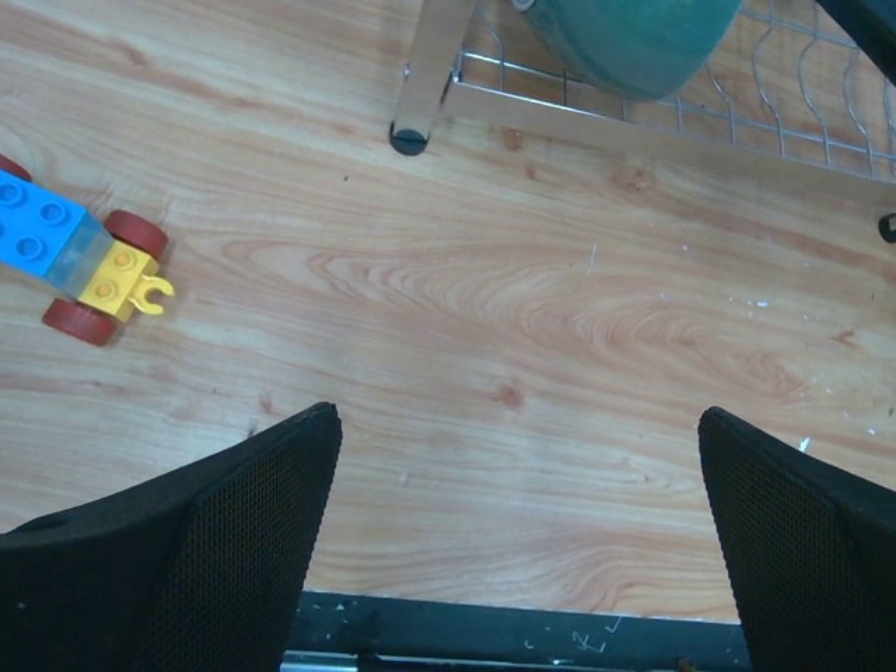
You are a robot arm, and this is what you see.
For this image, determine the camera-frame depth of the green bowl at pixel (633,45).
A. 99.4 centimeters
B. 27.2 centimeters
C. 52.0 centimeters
B

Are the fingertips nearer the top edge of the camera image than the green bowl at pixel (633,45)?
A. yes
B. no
B

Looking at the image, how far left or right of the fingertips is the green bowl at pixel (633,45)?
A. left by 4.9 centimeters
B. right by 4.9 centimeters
B

